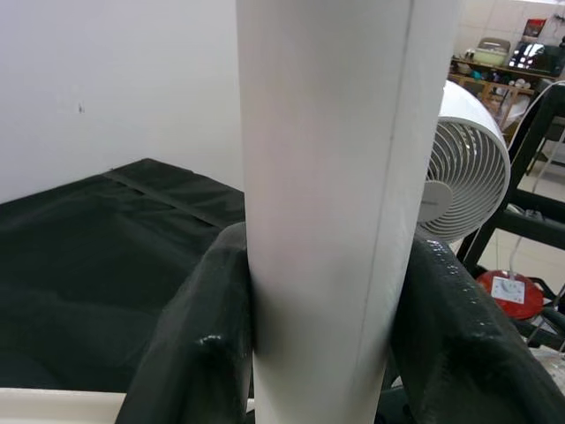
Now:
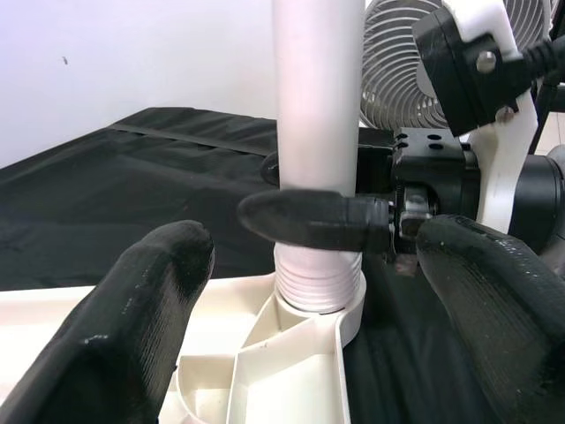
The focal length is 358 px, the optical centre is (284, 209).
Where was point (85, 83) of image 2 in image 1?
[94, 133]
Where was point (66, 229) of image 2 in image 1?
[65, 302]
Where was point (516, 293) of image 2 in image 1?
on the gripper
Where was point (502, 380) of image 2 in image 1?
on the gripper
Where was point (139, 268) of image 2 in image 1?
on the gripper
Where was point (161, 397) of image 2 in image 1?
on the gripper
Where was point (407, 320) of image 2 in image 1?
out of view
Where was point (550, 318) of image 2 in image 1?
on the gripper
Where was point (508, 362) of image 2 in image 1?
on the gripper
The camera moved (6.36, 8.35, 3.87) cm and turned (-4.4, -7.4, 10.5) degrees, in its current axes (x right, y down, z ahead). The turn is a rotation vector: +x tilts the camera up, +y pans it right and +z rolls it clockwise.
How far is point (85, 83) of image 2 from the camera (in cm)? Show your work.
In image 1: (94, 133)
Lens distortion: small
Corrected for the turn = (94, 133) rotated by (4.4, 7.4, -10.5) degrees = (135, 140)
Parallax in y = 140 - 83 = 57 px
Pixels from centre = 140 - 209 = -69 px
Depth = (focal length * move down - pixels from centre * move ahead) / parallax = (358 * 8.35 - (-69) * 3.87) / 57 = (2989.3 - (-267.03)) / 57 = 3256.33 / 57 = 57.1 cm
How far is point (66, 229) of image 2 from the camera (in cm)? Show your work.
In image 1: (65, 302)
Lens distortion: small
Corrected for the turn = (65, 302) rotated by (4.4, 7.4, -10.5) degrees = (143, 299)
Parallax in x = 143 - 66 = 77 px
Pixels from centre = 143 - 284 = -141 px
Depth = (focal length * move right - pixels from centre * move ahead) / parallax = (358 * 6.36 - (-141) * 3.87) / 77 = (2276.88 - (-545.67)) / 77 = 2822.55 / 77 = 36.7 cm
